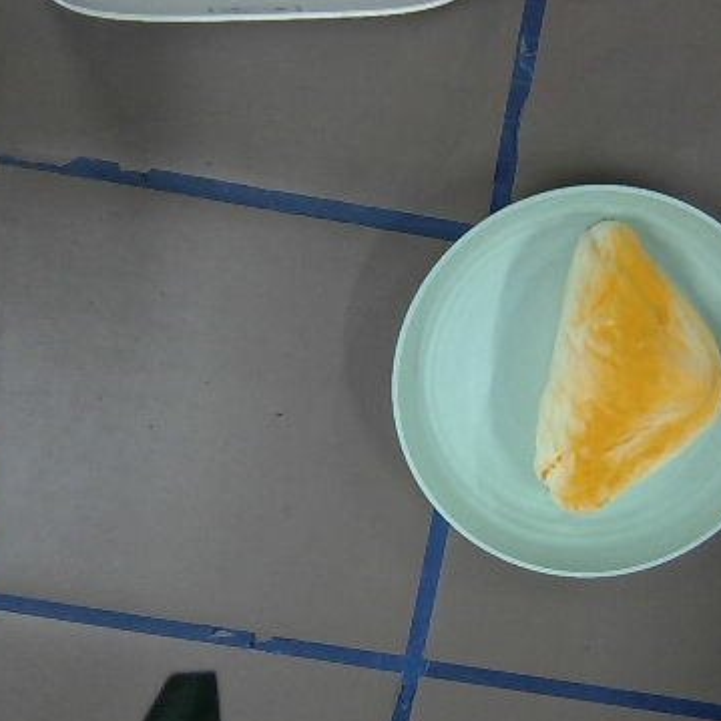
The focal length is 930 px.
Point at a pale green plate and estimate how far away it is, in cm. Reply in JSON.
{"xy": [474, 348], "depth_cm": 47.6}
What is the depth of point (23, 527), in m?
0.499
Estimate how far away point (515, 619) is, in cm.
51.1
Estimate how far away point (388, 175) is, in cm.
46.6
